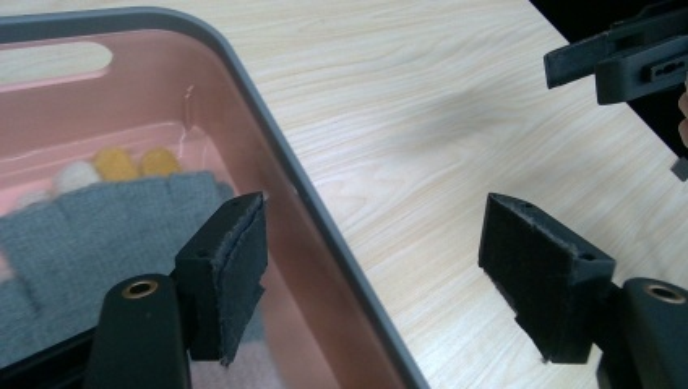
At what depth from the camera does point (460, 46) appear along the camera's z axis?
0.424 meters

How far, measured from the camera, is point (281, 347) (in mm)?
214

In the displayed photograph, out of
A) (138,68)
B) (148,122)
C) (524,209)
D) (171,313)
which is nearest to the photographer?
(171,313)

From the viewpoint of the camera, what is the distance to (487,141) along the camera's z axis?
36.2 centimetres

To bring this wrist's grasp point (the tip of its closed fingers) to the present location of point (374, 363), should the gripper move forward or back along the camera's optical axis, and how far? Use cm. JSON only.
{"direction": "forward", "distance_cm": 5.1}

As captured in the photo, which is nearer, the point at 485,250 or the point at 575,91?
the point at 485,250

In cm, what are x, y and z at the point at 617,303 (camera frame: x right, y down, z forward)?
(5.0, 2.0, 6.4)

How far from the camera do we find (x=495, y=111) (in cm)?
38.9

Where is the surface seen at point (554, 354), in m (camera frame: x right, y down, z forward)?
(0.044, 0.033, 0.072)

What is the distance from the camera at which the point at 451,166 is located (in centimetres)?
33.0

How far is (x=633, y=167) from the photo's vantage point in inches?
16.63

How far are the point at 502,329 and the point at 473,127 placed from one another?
0.198 meters

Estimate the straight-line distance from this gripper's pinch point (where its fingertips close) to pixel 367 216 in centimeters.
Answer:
16.4

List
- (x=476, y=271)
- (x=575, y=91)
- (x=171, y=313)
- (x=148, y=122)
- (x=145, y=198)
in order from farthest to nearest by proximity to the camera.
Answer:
(x=575, y=91), (x=476, y=271), (x=148, y=122), (x=145, y=198), (x=171, y=313)

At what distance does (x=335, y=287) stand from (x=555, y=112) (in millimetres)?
389

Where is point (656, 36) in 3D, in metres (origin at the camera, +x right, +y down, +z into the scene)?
(0.196, -0.100, 0.220)

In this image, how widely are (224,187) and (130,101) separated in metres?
0.083

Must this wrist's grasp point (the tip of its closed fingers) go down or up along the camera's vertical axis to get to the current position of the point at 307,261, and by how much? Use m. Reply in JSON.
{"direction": "down", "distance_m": 0.029}

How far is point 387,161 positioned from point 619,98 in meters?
0.166

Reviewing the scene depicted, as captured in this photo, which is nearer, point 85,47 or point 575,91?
point 85,47

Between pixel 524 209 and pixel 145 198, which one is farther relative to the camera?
pixel 145 198

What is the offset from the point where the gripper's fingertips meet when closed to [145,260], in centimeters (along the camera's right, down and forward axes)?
(-9.9, 2.2, 4.3)

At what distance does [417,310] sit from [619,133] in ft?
1.279

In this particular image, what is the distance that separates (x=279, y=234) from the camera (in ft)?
0.691

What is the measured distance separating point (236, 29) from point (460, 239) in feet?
0.899

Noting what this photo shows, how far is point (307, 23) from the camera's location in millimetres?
357

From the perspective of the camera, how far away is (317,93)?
319 millimetres
